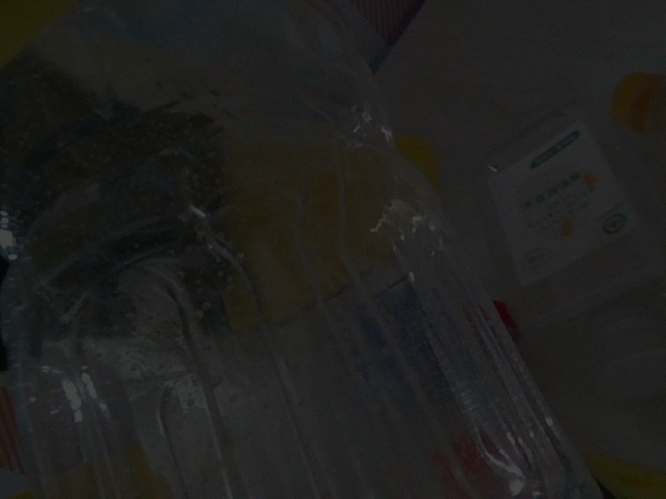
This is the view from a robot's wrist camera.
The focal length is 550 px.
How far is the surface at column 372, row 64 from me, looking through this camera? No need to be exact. 75cm
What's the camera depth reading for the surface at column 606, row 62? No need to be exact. 38cm
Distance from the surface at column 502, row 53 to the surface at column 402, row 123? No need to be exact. 12cm
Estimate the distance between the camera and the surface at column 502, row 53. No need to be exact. 49cm
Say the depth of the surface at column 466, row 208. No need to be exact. 41cm
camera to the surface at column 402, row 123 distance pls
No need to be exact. 56cm
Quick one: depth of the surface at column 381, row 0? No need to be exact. 74cm
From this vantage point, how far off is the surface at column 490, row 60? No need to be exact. 50cm
